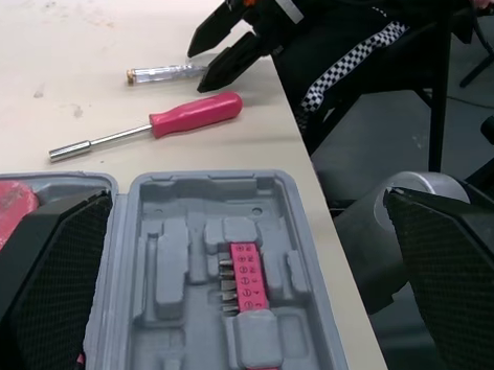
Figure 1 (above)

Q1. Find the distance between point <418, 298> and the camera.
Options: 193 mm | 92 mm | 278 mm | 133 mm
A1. 92 mm

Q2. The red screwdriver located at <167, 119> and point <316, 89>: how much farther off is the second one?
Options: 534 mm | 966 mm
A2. 534 mm

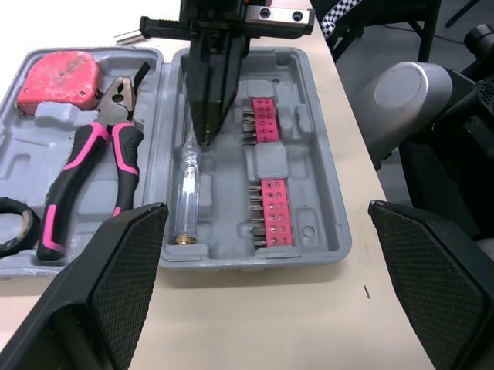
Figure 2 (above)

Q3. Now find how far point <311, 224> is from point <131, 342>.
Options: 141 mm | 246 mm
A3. 141 mm

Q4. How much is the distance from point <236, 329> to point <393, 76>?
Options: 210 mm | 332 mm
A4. 332 mm

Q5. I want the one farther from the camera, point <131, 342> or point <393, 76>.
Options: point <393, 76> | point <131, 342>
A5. point <393, 76>

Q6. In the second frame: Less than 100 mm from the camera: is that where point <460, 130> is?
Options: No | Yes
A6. No

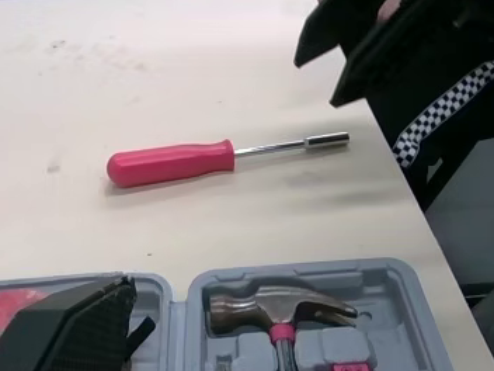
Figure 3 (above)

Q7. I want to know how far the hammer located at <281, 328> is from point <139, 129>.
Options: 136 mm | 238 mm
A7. 238 mm

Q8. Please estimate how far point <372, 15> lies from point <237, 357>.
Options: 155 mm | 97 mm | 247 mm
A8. 247 mm

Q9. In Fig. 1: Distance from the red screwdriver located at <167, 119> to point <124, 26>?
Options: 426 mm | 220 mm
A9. 220 mm

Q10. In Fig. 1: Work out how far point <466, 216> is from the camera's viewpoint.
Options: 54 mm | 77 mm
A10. 77 mm

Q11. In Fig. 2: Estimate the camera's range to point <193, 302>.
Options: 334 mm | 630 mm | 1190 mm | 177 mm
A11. 177 mm

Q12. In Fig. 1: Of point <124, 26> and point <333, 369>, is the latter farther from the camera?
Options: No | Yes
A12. No

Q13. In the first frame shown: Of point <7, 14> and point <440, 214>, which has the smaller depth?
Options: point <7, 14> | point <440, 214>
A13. point <440, 214>

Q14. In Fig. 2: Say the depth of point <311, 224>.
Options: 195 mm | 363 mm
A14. 195 mm

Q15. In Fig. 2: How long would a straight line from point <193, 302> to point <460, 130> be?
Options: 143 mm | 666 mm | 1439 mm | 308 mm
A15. 308 mm

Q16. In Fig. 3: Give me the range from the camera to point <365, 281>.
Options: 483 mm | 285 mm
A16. 285 mm

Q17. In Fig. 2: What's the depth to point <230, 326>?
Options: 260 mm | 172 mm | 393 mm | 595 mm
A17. 172 mm

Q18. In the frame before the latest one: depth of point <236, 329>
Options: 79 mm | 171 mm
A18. 171 mm

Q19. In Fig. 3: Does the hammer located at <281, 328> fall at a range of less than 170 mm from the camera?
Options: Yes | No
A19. No

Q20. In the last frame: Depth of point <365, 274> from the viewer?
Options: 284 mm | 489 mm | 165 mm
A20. 284 mm

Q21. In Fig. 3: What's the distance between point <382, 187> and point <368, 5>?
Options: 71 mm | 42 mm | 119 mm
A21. 119 mm

